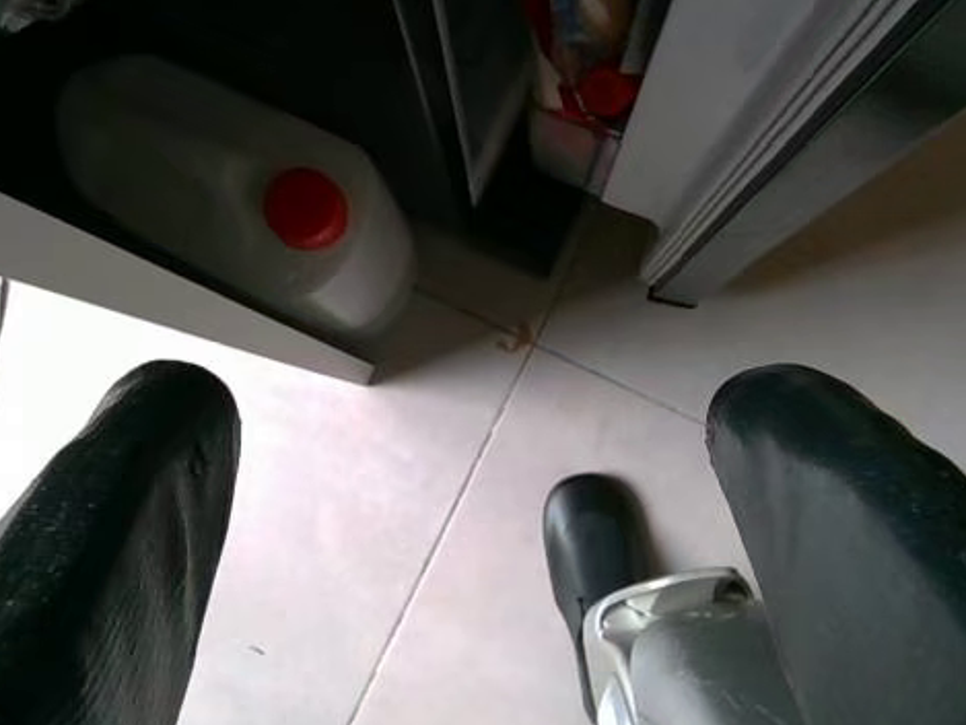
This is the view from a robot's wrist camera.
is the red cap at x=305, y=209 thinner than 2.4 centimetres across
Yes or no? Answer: no
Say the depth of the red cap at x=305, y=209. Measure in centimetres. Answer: 44
